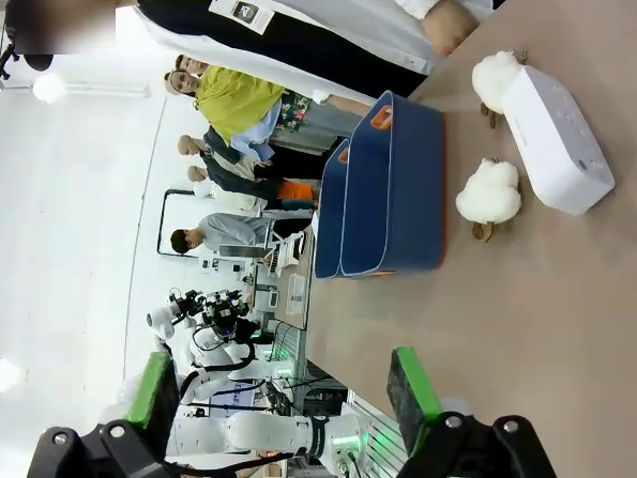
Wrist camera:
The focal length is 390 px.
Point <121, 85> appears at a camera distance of 4.37 m.
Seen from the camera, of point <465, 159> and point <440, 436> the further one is point <465, 159>.
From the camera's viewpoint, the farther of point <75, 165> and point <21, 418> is point <75, 165>.
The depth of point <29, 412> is 3.30 m.
